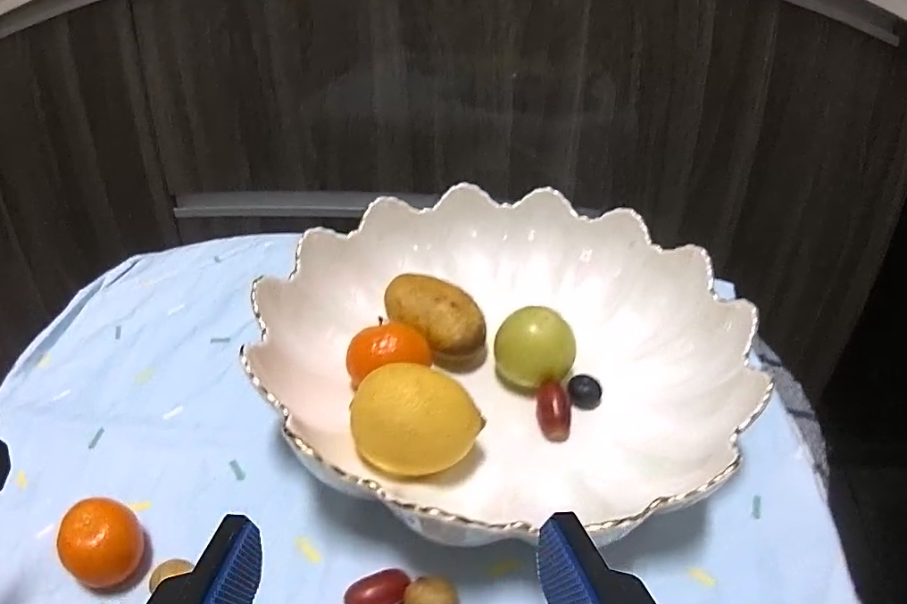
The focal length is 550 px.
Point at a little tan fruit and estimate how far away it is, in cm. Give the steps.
Pixel: (431, 600)
Edges: (403, 602), (459, 602)
Size in pixels = 459 - 403 = 56 px
Real size: about 2.3 cm
Depth = focal length * real size / size in pixels = 550 * 2.3 / 56 = 22.6 cm
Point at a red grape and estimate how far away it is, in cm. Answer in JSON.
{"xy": [378, 591], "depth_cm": 22.4}
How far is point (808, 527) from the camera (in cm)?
22.5
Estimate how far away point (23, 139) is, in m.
0.668
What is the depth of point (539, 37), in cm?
48.8
